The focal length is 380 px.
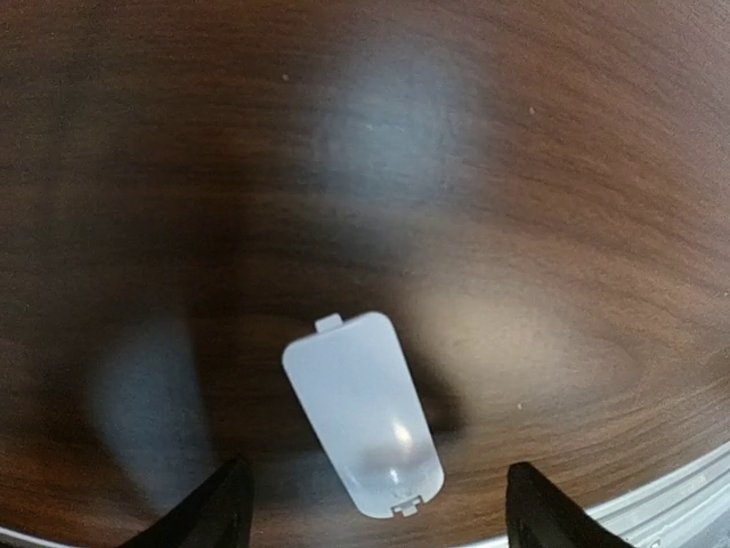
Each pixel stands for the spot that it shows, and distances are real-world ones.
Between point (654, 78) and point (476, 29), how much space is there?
71 millimetres

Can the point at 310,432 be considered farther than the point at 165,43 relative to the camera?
Yes

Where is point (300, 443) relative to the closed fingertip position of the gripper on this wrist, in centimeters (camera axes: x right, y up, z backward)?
(-2.1, 1.0, -0.4)

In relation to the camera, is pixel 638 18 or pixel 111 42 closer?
pixel 111 42

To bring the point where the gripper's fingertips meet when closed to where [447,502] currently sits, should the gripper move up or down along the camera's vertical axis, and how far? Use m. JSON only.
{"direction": "down", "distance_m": 0.022}

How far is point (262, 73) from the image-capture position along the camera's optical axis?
71 mm

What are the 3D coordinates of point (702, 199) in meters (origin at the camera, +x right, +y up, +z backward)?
(0.129, 0.034, -0.111)

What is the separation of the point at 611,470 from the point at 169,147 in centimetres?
20.3

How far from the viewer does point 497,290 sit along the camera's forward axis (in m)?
0.098

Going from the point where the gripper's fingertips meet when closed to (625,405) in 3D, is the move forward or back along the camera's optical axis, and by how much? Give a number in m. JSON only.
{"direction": "forward", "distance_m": 0.034}

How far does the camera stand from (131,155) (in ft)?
0.227

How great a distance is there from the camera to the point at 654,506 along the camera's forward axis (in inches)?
6.64

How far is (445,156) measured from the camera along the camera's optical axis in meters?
0.085

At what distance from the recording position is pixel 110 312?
0.077 meters

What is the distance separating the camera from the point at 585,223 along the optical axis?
99mm

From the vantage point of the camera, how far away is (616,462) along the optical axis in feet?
0.453

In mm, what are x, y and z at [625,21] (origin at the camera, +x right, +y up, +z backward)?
(81, 85, -85)

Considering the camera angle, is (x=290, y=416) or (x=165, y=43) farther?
(x=290, y=416)

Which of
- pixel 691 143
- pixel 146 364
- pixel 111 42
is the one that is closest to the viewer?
pixel 111 42

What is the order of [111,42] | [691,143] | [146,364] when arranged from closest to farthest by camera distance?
[111,42]
[146,364]
[691,143]

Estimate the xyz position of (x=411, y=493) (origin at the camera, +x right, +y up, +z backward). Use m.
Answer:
(0.010, -0.060, -0.099)

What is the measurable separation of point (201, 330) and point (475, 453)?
0.090 meters

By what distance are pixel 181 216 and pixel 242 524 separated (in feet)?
0.260

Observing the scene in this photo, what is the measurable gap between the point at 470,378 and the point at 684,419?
0.150 m

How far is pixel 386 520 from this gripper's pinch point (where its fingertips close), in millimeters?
32

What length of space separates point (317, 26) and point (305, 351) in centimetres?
7.4

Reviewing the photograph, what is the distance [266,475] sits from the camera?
3.84 inches
